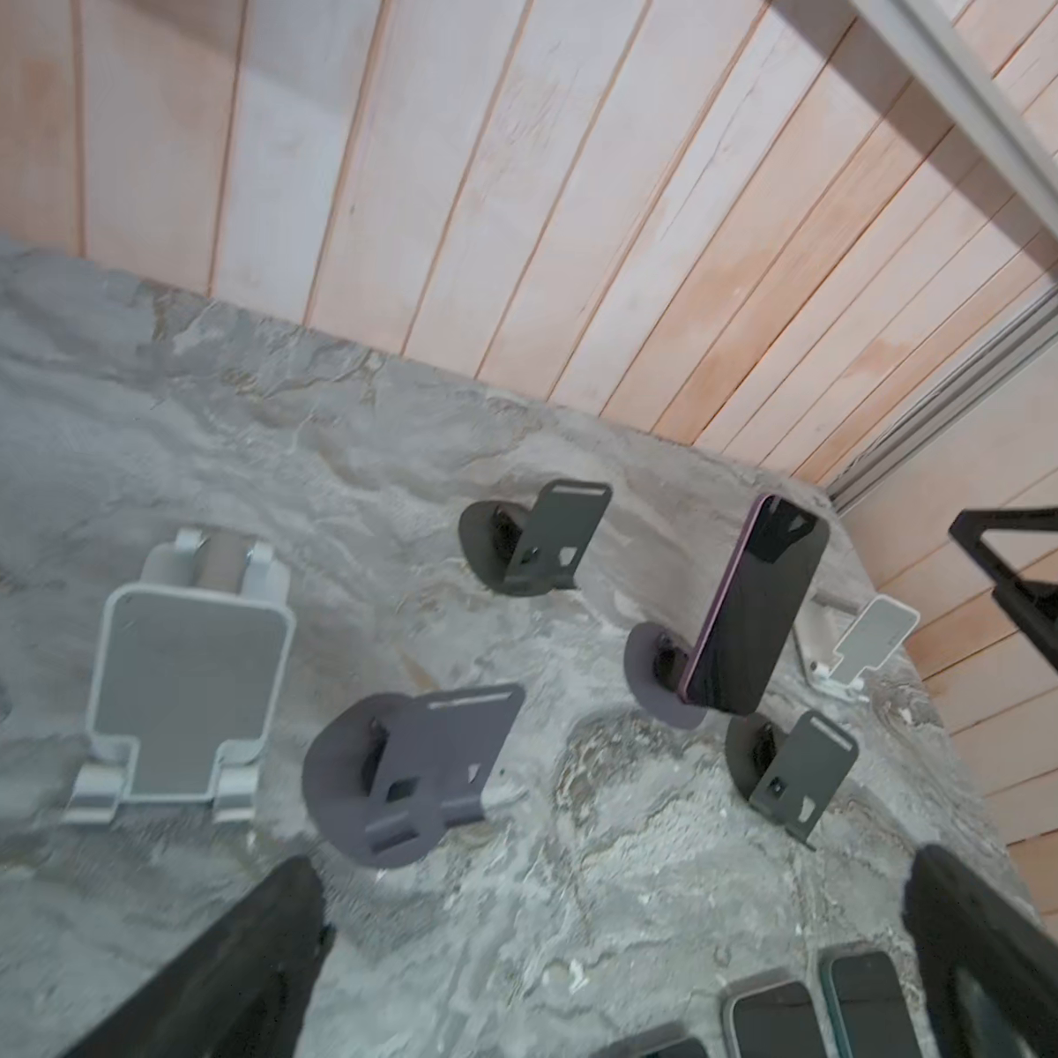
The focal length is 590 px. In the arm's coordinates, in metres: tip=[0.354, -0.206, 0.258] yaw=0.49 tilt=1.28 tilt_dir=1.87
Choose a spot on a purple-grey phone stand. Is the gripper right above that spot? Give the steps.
Purple-grey phone stand: at (398, 762)
Going straight down, the gripper lands at: (297, 1054)
Error right in the picture ≈ -0.002 m
Error up in the picture ≈ 0.085 m
Picture right, in the arm's axes = (cos(yaw), sin(yaw)) = (cos(0.49), sin(0.49)) = (0.882, 0.471)
Picture up, in the arm's axes = (-sin(yaw), cos(yaw)) = (-0.471, 0.882)
Move = error right × picture right + error up × picture up = -0.002 × (0.882, 0.471) + 0.085 × (-0.471, 0.882) = (-0.042, 0.074) m
New position = tip + move = (0.354, -0.206) + (-0.042, 0.074) = (0.312, -0.132) m
Distance to move = √((-0.042)² + 0.074²) = 0.085 m
Lined up (within 0.02 m)? 0.085 ≥ 0.02, so no
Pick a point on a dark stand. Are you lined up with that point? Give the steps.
Dark stand: at (556, 534)
Going straight down, the gripper lands at: (297, 1054)
Error right in the picture ≈ 0.069 m
Error up in the picture ≈ 0.258 m
Picture right, in the arm's axes = (cos(yaw), sin(yaw)) = (cos(0.49), sin(0.49)) = (0.882, 0.471)
Picture up, in the arm's axes = (-sin(yaw), cos(yaw)) = (-0.471, 0.882)
Move = error right × picture right + error up × picture up = 0.069 × (0.882, 0.471) + 0.258 × (-0.471, 0.882) = (-0.061, 0.260) m
New position = tip + move = (0.354, -0.206) + (-0.061, 0.260) = (0.293, 0.054) m
Distance to move = √((-0.061)² + 0.260²) = 0.267 m
Lined up (within 0.02 m)? 0.267 ≥ 0.02, so no
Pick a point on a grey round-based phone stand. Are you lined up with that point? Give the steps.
Grey round-based phone stand: at (657, 651)
Going straight down, the gripper lands at: (297, 1054)
Error right in the picture ≈ 0.193 m
Error up in the picture ≈ 0.244 m
Picture right, in the arm's axes = (cos(yaw), sin(yaw)) = (cos(0.49), sin(0.49)) = (0.882, 0.471)
Picture up, in the arm's axes = (-sin(yaw), cos(yaw)) = (-0.471, 0.882)
Move = error right × picture right + error up × picture up = 0.193 × (0.882, 0.471) + 0.244 × (-0.471, 0.882) = (0.055, 0.306) m
New position = tip + move = (0.354, -0.206) + (0.055, 0.306) = (0.409, 0.100) m
Distance to move = √(0.055² + 0.306²) = 0.311 m
Lined up (within 0.02 m)? 0.311 ≥ 0.02, so no
